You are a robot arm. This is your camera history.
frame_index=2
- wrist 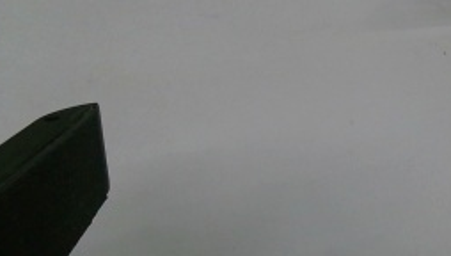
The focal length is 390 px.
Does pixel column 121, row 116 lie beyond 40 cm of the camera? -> No.
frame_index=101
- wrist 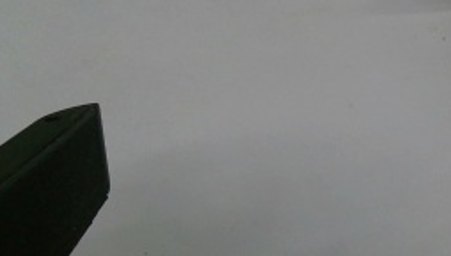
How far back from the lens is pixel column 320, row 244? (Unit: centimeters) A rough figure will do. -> Approx. 15 cm.
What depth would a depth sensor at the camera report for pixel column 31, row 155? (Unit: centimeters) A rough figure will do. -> Approx. 7 cm.
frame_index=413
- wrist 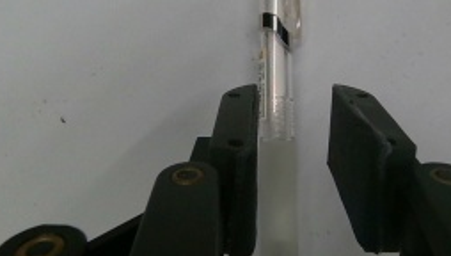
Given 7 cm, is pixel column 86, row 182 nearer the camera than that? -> No.
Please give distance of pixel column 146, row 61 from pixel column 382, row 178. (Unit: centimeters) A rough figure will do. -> Approx. 9 cm.
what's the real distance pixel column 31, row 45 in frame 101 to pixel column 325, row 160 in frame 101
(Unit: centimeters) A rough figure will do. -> Approx. 15 cm.
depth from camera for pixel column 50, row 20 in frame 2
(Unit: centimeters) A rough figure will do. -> Approx. 22 cm.
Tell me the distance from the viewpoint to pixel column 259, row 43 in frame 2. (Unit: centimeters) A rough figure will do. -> Approx. 23 cm.
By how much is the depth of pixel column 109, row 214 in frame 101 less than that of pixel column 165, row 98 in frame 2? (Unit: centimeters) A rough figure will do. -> 5 cm.
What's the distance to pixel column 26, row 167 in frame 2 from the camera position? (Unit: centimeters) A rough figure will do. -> Approx. 7 cm.
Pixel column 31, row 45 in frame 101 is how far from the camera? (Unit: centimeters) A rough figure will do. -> Approx. 19 cm.
